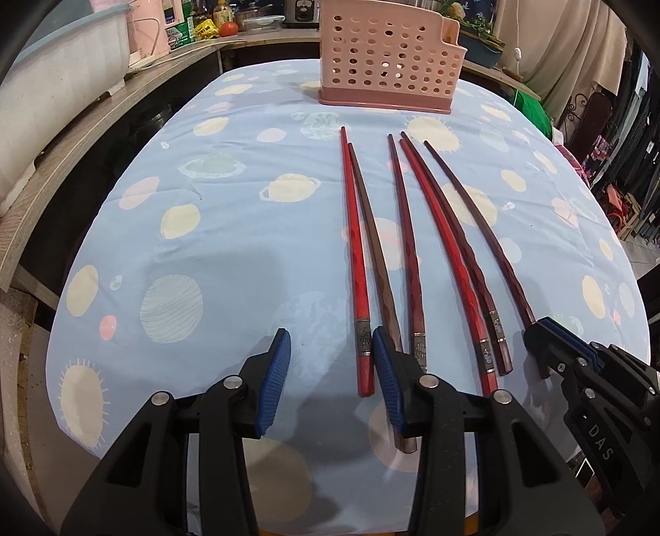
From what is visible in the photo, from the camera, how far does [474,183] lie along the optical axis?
19.9cm

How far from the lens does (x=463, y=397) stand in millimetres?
72

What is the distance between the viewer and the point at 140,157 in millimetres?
217

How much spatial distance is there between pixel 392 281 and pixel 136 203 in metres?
0.226

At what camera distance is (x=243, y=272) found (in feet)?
0.478

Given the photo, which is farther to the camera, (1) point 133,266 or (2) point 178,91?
(2) point 178,91

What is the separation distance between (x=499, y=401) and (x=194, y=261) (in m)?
0.175

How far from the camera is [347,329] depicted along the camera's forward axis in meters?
0.130

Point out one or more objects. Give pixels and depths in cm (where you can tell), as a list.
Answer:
- white tub [62,83]
- pink perforated utensil holder [392,57]: 21.1 cm
- blue planet-print tablecloth [231,247]: 15.4 cm
- bright red chopstick [357,288]: 14.0 cm
- wooden shelf [49,193]

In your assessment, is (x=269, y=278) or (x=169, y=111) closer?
(x=269, y=278)

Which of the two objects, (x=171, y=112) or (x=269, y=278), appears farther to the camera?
(x=171, y=112)

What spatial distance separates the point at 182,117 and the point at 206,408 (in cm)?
36.7

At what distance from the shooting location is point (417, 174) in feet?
0.643

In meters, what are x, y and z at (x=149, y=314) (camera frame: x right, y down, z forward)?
(-0.113, 0.030, 0.128)

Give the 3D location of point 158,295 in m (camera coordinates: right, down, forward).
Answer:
(-0.110, 0.018, 0.135)

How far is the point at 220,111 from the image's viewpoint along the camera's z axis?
0.263m

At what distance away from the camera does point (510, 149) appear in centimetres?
24.3

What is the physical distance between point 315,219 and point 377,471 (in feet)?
0.508
